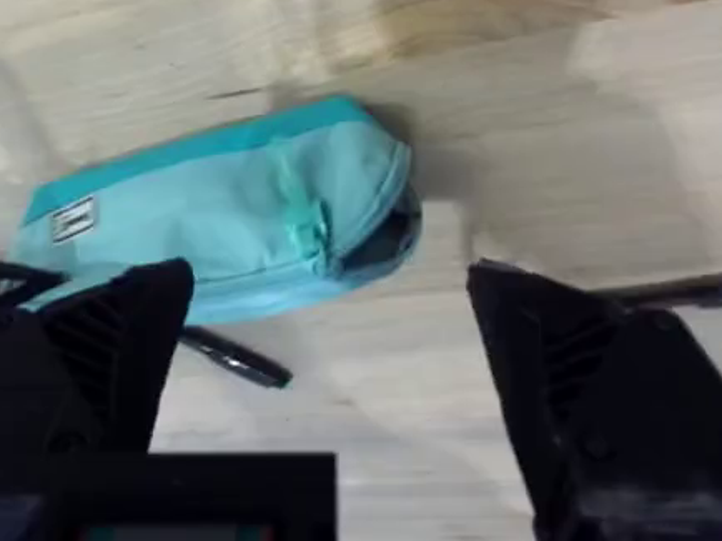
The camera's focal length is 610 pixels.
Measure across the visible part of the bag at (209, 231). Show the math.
Real span ≈ 18.7 cm
Opposite edges: (61, 272), (409, 176)
Apparent span = √((409 - 61)² + (272 - 176)²) = 361 px
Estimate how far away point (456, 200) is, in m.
0.33
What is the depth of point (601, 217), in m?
0.32
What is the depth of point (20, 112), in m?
0.36
